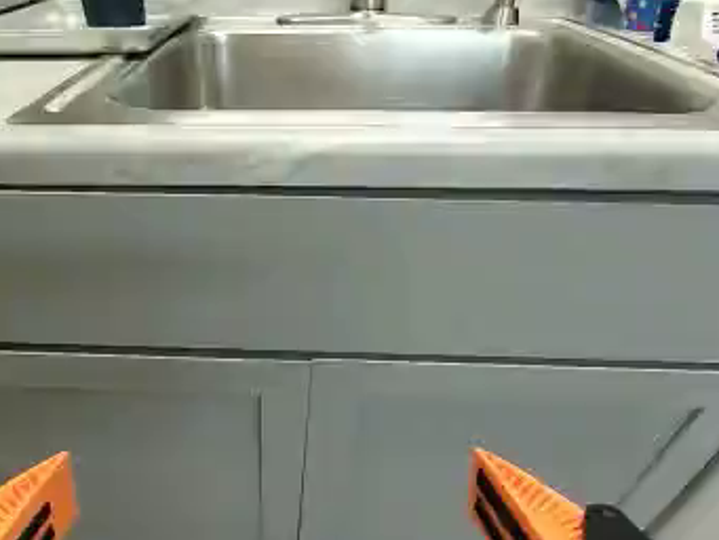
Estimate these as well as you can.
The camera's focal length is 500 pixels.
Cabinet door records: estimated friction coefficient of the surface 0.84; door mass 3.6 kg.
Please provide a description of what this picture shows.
The picture shows a kitchen sink set into a light countertop above grey cabinets, with two orange gripper fingers visible at the bottom edge and a few items beside the sink.
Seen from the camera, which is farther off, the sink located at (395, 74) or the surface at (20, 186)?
the sink located at (395, 74)
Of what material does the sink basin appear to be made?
Stainless steel
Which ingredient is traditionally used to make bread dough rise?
Yeast
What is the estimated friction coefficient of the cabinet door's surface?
0.84
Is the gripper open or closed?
Open
